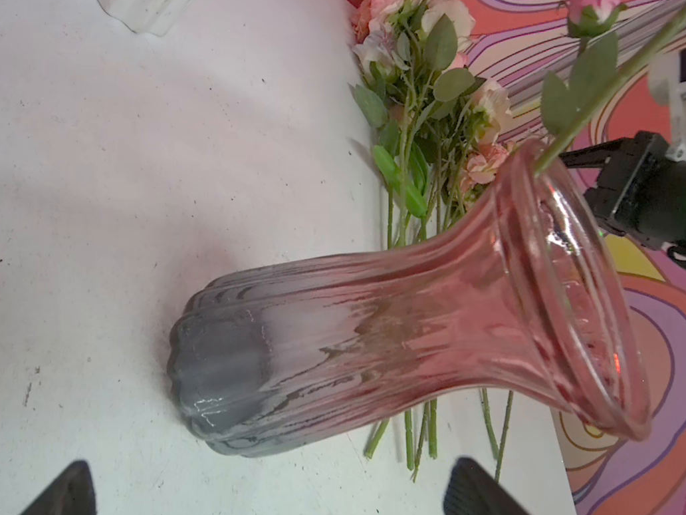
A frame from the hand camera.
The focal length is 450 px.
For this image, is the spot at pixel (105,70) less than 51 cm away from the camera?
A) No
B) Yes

B

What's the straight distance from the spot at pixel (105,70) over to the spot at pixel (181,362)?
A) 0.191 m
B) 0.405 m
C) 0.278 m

A

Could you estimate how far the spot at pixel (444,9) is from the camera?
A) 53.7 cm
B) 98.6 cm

A

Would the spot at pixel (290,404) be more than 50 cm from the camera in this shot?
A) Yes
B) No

B

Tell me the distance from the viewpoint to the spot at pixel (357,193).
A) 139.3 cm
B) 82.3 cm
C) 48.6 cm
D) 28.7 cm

C

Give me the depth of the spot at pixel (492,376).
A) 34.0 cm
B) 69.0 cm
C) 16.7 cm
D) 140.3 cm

C

